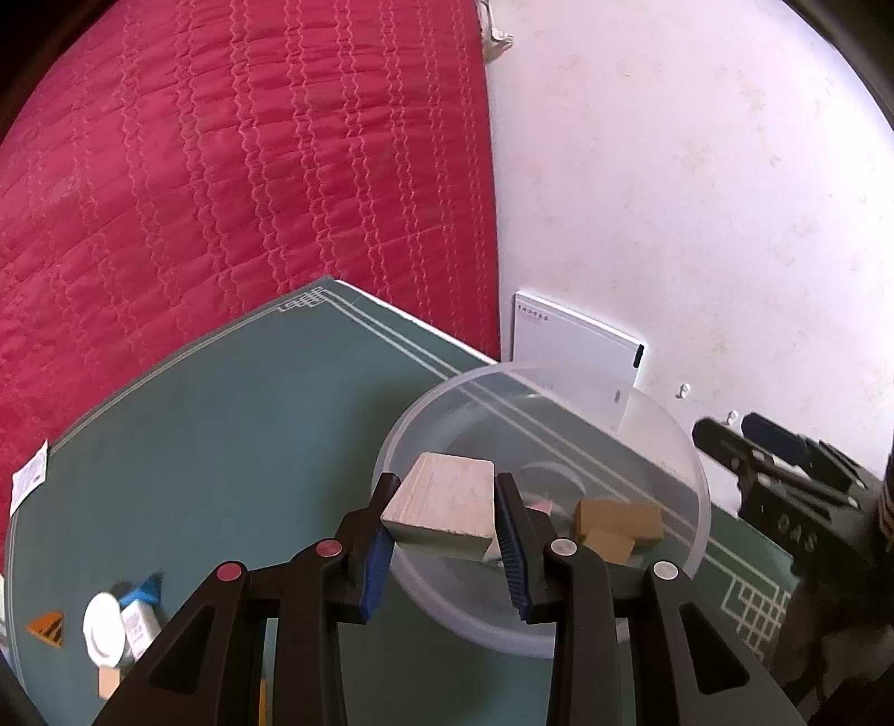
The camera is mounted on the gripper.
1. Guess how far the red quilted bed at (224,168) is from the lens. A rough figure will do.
roughly 0.38 meters
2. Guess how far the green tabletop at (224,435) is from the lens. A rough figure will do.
roughly 0.29 meters
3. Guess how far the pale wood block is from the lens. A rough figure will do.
roughly 0.09 meters
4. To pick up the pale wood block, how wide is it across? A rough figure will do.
roughly 0.03 meters
